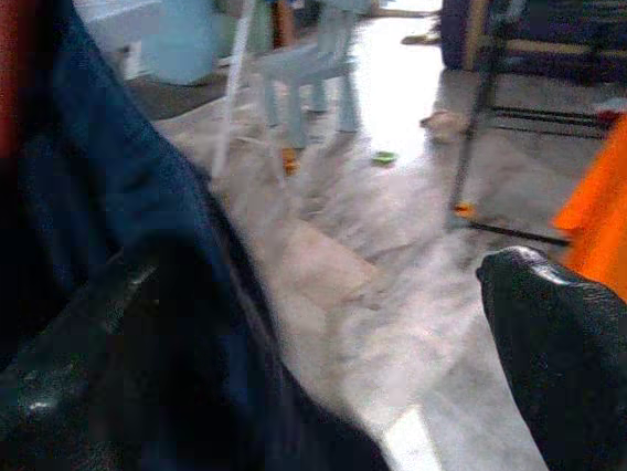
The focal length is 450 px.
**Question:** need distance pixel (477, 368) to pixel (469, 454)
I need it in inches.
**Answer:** 7.0 inches

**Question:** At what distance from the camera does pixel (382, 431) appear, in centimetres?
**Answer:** 82.9 centimetres

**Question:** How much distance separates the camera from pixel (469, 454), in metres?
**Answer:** 0.795 metres

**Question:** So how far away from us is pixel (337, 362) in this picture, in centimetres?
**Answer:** 93.9 centimetres

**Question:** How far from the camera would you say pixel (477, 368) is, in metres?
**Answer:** 0.913 metres

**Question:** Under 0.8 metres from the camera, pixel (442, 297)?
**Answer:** no

